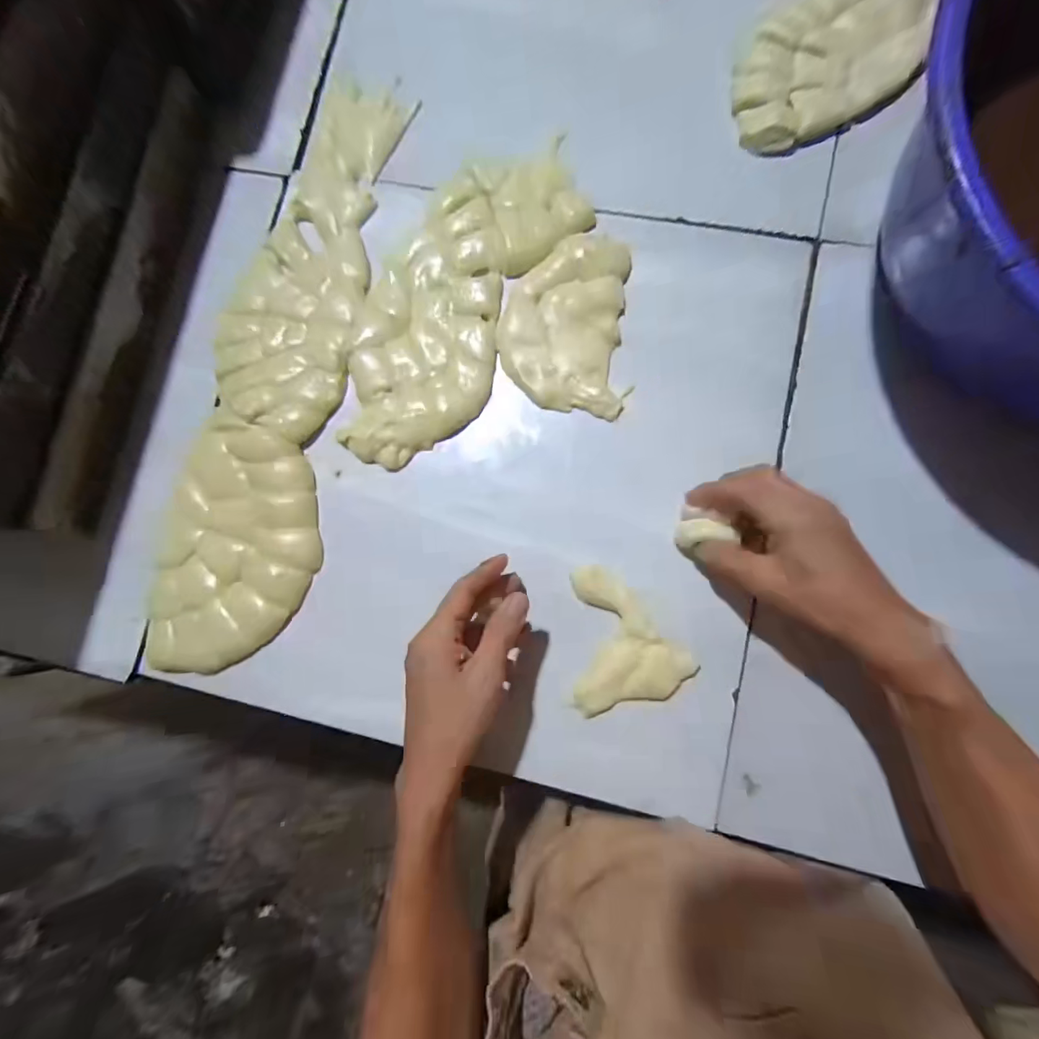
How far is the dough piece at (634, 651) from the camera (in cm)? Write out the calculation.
Edge pixels: (597, 566), (597, 716)
Real size ~ 11.8 cm
Size in pixels = 716 - 566 = 150 px
Focal length ~ 470 px
Depth = focal length * real size / size in pixels = 470 * 11.8 / 150 = 37.0 cm
